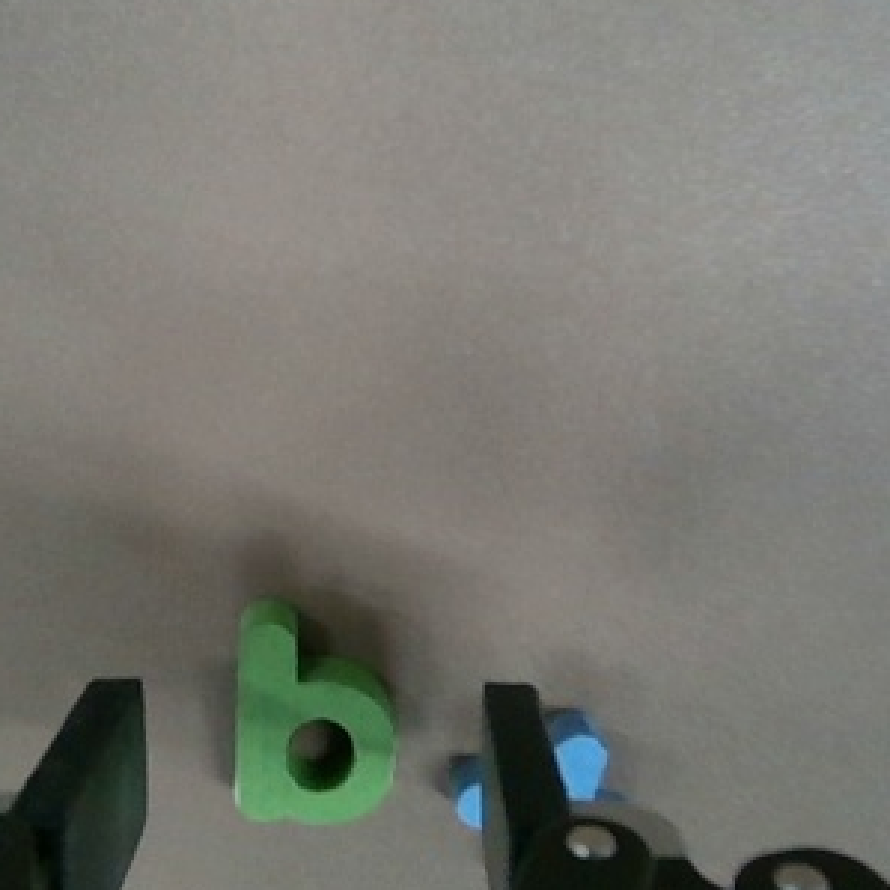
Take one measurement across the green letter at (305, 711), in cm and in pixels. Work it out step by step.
Actual span ≈ 2.2 cm
Endpoints: (239, 711), (391, 711)
Apparent span = 391 - 239 = 152 px
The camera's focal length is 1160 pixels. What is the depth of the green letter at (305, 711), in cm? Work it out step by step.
Depth = focal length * actual span / apparent span = 1160 * 2.2 / 152 = 16.8 cm
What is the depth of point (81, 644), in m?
0.174
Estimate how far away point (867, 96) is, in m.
0.160
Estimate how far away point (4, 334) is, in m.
0.163
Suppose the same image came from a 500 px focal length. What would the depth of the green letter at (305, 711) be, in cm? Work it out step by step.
Depth = focal length * actual span / apparent span = 500 * 2.2 / 152 = 7.2 cm
